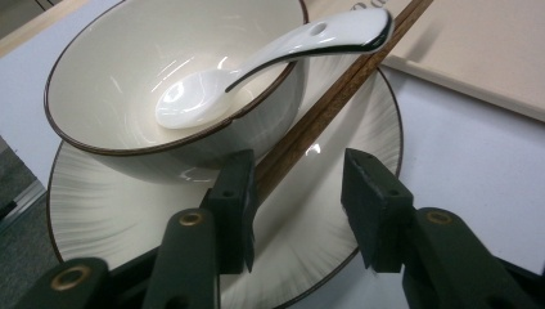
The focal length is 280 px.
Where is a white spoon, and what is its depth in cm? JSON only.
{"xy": [257, 63], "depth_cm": 10.5}
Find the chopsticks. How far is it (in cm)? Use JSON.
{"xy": [321, 110], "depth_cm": 13.3}
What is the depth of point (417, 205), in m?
0.139
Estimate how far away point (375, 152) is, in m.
0.135
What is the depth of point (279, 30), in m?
0.133
